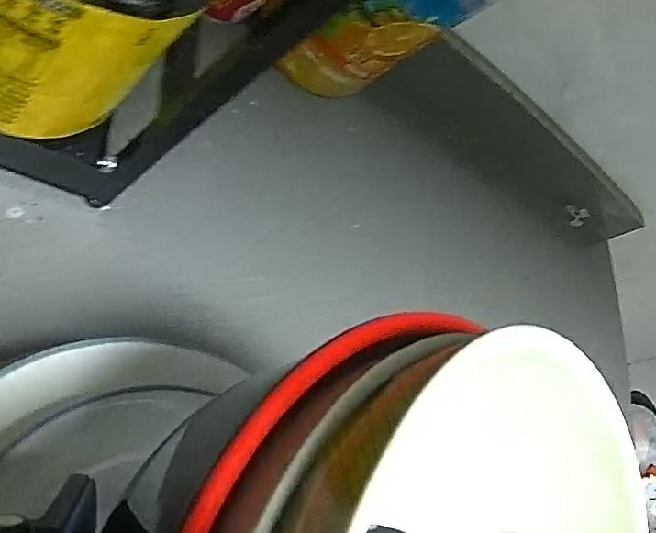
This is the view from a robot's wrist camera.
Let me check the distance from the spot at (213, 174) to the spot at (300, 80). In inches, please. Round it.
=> Approx. 4 inches
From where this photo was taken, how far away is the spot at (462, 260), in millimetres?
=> Approx. 462 millimetres
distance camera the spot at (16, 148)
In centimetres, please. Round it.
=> Approx. 23 centimetres
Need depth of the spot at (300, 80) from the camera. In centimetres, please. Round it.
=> Approx. 39 centimetres
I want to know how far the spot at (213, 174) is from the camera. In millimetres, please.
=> Approx. 324 millimetres
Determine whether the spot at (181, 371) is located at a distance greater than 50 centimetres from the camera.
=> No
